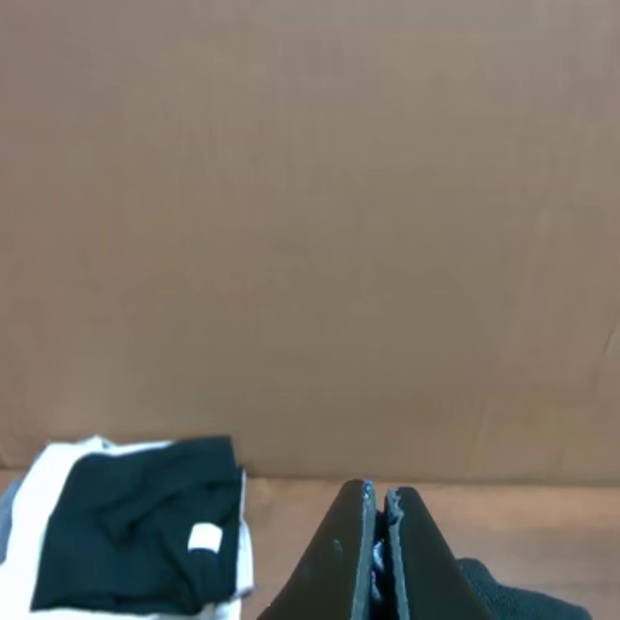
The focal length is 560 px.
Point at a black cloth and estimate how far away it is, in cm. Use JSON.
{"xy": [123, 567], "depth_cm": 59.7}
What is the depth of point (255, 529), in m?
0.76
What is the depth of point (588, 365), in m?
0.74
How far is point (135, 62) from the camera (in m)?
0.48
